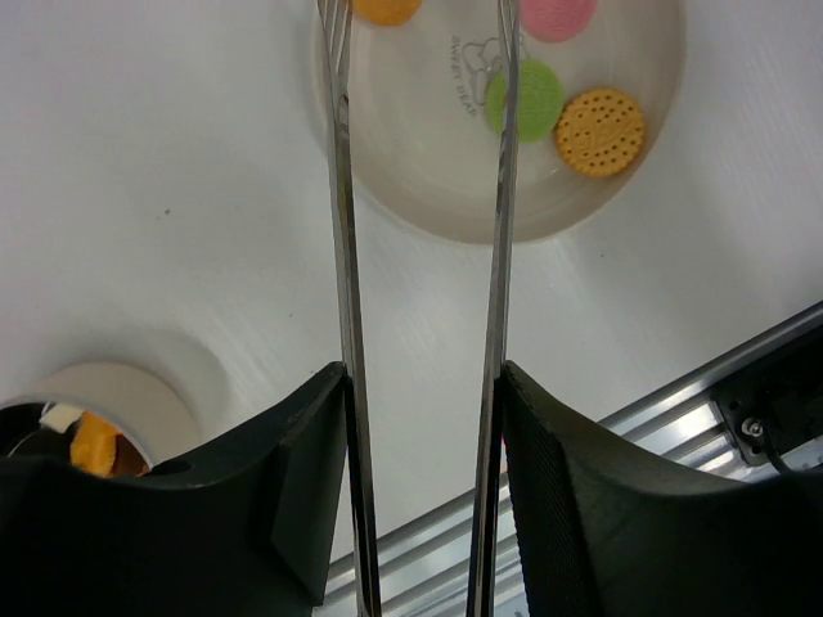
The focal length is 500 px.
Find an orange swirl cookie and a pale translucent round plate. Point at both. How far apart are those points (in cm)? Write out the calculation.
Orange swirl cookie: at (601, 127), depth: about 27.8 cm
Pale translucent round plate: at (425, 142), depth: about 29.3 cm
Gap in the image plane: about 9.8 cm
Depth gap = 29.3 - 27.8 = 1.5 cm
Straight-line distance = sqrt(gap in the image plane^2 + depth gap^2) = sqrt(9.8^2 + 1.5^2) = 9.9 cm
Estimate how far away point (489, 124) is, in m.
0.290
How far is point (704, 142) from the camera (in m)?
0.302
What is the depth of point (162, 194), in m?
0.300
